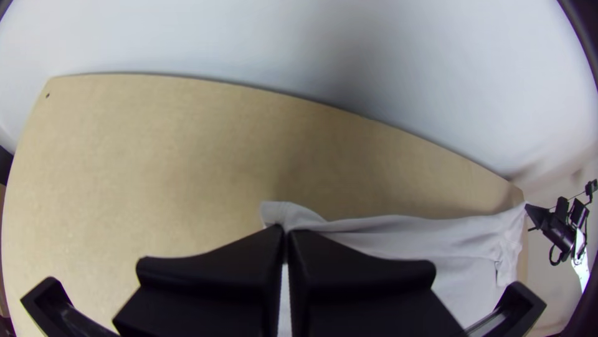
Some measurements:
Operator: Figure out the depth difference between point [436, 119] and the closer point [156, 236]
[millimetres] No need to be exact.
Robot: 114 mm.
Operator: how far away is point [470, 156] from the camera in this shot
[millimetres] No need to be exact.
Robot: 276 mm.
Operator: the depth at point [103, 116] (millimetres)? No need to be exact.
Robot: 128 mm.
